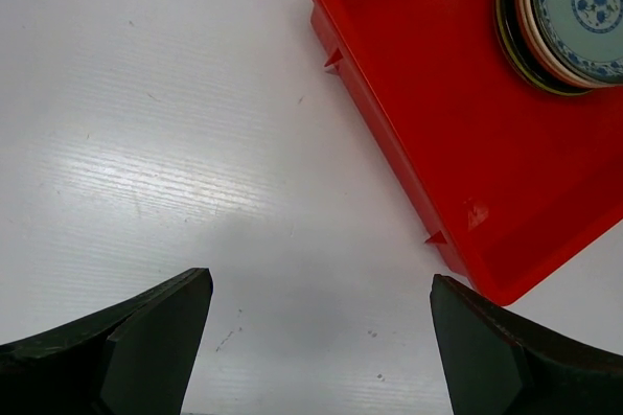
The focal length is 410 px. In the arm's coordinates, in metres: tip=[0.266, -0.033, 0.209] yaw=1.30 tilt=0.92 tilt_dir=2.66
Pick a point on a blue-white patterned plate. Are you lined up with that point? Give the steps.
Blue-white patterned plate: pixel (604, 27)
Spot straight below the gripper: (266, 256)
Error right in the image ≈ 0.289 m
Error up in the image ≈ 0.204 m
Image right, in the arm's axes = (cos(yaw), sin(yaw)) = (cos(1.30), sin(1.30)) = (0.267, 0.964)
Image up, in the arm's axes = (-sin(yaw), cos(yaw)) = (-0.964, 0.267)
Move = error right * image right + error up * image up = 0.289 * (0.267, 0.964) + 0.204 * (-0.964, 0.267) = (-0.119, 0.333) m
Target = tip + move = (0.266, -0.033) + (-0.119, 0.333) = (0.147, 0.300) m
Length of the move = sqrt((-0.119)^2 + 0.333^2) = 0.354 m
Lined up (within 0.02 m)? 0.354 >= 0.02, so no
